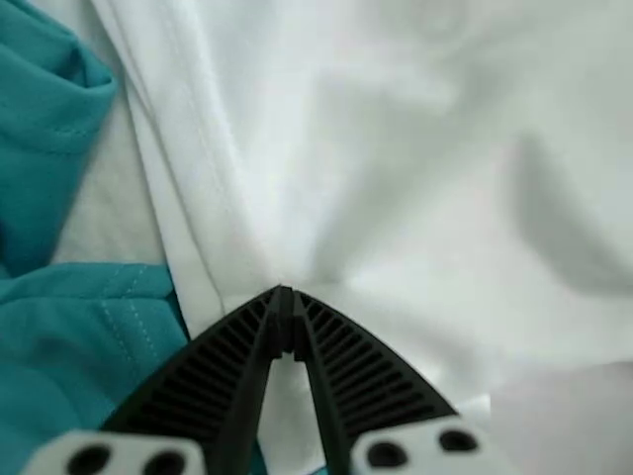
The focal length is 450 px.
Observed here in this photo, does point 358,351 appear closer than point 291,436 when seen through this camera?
Yes

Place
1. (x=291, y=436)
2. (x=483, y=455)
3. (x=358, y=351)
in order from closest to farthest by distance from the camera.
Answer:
(x=483, y=455), (x=358, y=351), (x=291, y=436)

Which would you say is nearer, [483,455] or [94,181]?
[483,455]

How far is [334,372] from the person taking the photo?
106 millimetres

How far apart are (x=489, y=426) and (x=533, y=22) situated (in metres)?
0.13

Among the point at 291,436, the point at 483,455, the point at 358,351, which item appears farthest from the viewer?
the point at 291,436

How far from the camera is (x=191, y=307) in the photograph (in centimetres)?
14.4

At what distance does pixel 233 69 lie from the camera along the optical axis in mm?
134

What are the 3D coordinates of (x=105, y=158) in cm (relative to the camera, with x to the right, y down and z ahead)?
(-5.8, -2.1, 13.2)

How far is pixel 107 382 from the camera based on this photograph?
0.14 metres

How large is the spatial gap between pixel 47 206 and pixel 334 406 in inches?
3.64

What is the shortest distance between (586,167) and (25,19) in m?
0.16

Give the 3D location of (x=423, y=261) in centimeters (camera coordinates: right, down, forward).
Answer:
(4.0, 1.0, 15.3)

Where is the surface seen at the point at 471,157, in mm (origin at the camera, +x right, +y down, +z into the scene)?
(54, -24, 147)

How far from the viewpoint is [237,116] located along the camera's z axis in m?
0.14

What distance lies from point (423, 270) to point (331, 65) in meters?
0.07

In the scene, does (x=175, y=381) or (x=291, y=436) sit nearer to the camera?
(x=175, y=381)

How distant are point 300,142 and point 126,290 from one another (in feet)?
0.23

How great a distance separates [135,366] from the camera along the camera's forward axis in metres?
0.14

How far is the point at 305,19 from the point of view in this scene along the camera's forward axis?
12.4cm

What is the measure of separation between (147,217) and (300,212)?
0.05m

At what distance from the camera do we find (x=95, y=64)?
117 mm

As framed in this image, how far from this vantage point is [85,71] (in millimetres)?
117
